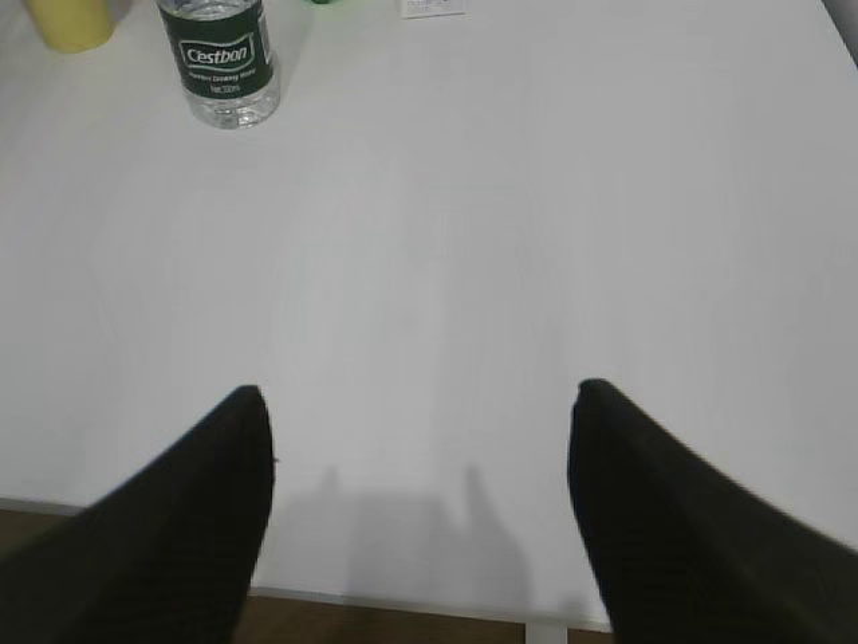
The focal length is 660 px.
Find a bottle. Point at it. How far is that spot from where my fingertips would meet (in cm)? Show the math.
Where the fingertips would meet: at (425, 435), depth: about 12.1 cm
Bottle: at (219, 36), depth: about 36.8 cm
Ahead = object depth - fingertip depth = 36.8 - 12.1 = 24.7 cm
Right of the fingertips: about -11.7 cm
Down from the fingertips: about -17.0 cm
Total distance = sqrt(ahead^2 + right^2 + down^2) = sqrt(24.7^2 + (-11.7)^2 + (-17.0)^2) = 32.2 cm
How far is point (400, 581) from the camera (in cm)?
25.6
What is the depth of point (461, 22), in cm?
49.8
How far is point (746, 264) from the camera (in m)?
0.362
